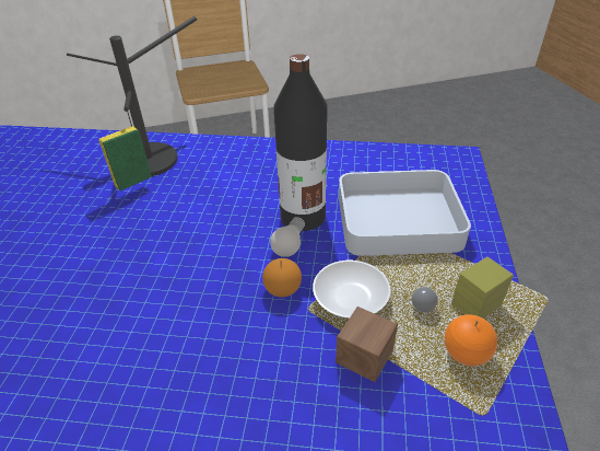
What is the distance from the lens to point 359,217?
92.2cm

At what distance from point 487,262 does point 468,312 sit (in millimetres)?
83

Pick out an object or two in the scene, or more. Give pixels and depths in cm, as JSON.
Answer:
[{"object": "ball", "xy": [424, 299], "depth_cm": 72.0}, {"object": "bowl", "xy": [351, 288], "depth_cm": 78.2}, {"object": "tray", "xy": [401, 212], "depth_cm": 93.0}, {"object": "cube", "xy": [365, 343], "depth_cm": 63.0}]

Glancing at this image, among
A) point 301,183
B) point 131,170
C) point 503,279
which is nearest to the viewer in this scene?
point 503,279

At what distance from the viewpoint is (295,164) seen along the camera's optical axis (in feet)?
2.647

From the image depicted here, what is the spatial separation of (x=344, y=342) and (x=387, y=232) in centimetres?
30.6

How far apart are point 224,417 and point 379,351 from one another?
0.724ft

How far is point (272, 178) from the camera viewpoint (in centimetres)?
103.3

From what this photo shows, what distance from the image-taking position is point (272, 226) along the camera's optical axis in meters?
0.914

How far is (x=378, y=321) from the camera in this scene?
0.657m

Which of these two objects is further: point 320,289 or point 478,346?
point 320,289

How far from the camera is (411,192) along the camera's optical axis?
38.59 inches

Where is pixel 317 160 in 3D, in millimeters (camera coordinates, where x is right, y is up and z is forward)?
(30, 110, 811)

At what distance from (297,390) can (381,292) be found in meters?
0.209

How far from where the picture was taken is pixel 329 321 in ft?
2.416

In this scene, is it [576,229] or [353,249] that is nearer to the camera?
[353,249]

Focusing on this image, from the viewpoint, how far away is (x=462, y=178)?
40.08 inches

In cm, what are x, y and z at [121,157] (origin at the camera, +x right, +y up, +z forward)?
(-34.4, 13.2, 92.9)
